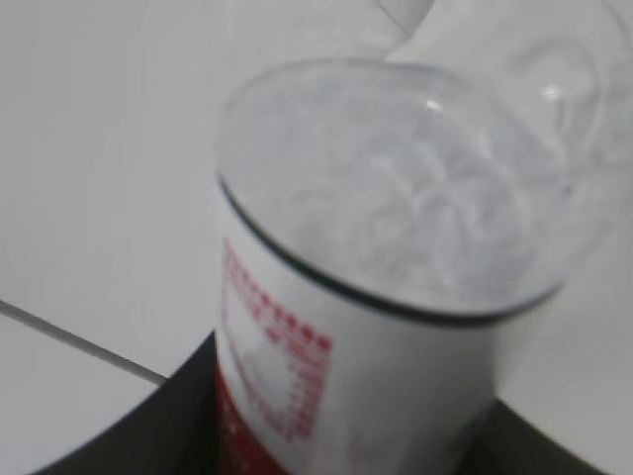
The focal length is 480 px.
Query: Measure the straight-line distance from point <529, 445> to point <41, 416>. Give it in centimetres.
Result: 40.6 cm
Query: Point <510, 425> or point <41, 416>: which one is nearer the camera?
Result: point <510, 425>
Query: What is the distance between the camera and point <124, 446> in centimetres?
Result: 7.0 cm
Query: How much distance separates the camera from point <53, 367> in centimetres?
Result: 37.8 cm
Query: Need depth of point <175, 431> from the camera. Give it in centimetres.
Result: 7.4 cm
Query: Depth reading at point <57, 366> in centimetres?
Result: 37.9 cm
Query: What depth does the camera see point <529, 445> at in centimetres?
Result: 7.3 cm
